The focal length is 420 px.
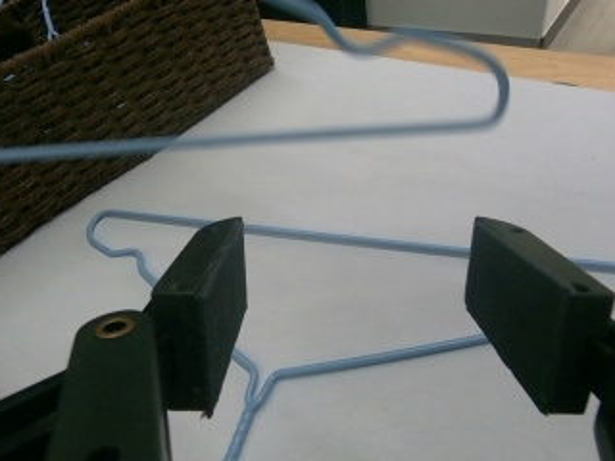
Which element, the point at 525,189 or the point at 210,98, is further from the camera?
the point at 210,98

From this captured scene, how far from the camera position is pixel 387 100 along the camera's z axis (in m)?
0.384

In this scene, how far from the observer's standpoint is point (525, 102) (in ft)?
1.114

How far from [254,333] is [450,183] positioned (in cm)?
16.9

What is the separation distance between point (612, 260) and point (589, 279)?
196 mm

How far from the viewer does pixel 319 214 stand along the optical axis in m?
0.301

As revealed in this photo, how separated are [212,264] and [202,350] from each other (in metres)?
0.016

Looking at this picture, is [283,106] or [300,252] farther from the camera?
[283,106]

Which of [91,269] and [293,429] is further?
[91,269]

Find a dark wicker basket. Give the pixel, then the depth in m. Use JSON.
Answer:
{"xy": [104, 87], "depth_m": 0.353}

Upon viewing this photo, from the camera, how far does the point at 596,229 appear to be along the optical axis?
24.3 cm

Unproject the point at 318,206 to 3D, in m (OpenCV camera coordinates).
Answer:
(0.008, -0.018, 0.308)

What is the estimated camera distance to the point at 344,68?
1.461 ft

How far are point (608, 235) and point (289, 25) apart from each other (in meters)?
0.497

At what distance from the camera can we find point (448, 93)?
37.1 centimetres

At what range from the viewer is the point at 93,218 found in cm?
35.0

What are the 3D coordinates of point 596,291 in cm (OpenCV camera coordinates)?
(4.9, 1.0, 6.9)

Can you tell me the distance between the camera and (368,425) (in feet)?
0.644
